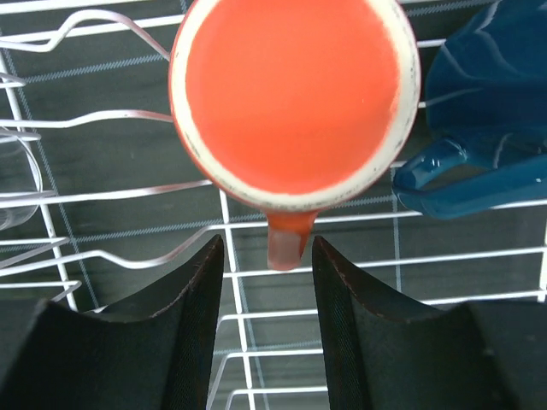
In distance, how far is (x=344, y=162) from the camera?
0.271 feet

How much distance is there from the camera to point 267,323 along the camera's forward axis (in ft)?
0.794

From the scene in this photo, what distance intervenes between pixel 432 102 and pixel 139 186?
178 millimetres

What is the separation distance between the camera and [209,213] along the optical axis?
220 mm

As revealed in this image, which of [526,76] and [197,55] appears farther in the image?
[526,76]

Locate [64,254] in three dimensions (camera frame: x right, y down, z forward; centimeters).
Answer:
(-14.7, 3.3, 23.2)

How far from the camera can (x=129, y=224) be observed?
0.738ft

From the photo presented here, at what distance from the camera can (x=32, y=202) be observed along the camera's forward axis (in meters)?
0.182

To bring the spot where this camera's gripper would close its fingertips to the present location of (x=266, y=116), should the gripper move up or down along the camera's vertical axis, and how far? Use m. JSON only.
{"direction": "up", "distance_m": 0.040}

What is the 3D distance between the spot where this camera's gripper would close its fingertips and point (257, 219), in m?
0.073

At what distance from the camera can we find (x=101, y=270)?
23.5cm

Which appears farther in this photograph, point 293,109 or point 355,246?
point 355,246

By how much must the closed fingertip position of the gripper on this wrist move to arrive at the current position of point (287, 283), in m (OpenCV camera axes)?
(0.013, 0.035, 0.083)

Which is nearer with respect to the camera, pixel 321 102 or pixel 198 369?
pixel 321 102

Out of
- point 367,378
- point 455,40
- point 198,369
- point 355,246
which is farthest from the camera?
point 355,246

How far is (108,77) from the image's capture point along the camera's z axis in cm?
19.7

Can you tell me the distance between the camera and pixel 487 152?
13.8 cm

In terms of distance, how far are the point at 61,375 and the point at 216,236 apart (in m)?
0.118

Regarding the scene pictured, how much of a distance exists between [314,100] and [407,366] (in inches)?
2.30

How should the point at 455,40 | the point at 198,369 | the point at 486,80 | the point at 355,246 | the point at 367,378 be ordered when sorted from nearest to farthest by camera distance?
the point at 367,378 < the point at 198,369 < the point at 486,80 < the point at 455,40 < the point at 355,246

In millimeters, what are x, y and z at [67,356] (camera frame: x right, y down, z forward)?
(-26, 19, 42)

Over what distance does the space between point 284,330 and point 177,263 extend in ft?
0.296

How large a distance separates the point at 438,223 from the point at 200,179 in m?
0.156

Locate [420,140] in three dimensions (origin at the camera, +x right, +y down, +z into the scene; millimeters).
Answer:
(87, -40, 200)

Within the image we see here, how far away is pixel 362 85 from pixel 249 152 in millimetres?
31

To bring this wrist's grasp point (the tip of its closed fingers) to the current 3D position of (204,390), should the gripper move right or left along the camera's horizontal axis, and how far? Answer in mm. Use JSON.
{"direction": "left", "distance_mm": 20}

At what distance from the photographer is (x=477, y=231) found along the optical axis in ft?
0.713
